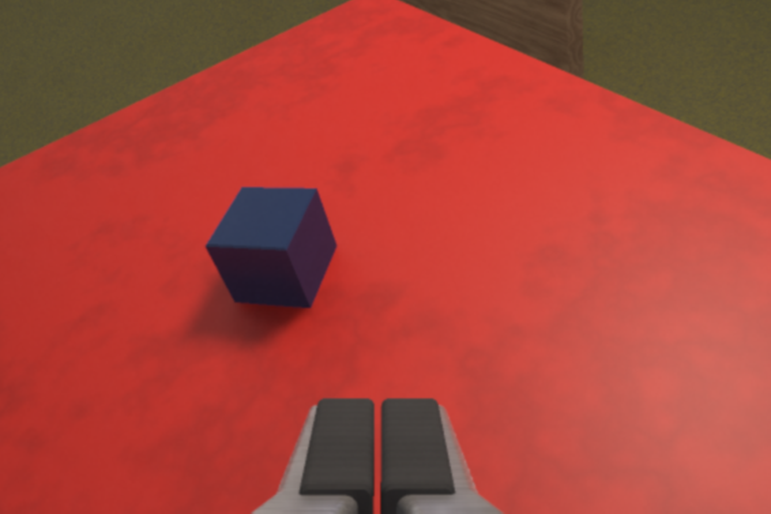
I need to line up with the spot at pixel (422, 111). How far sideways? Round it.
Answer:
Right by 1 in.
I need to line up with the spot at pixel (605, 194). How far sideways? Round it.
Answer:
Right by 4 in.
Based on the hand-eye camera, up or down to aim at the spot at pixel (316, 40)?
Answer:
Up.
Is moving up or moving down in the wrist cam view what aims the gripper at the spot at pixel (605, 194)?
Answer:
Up.
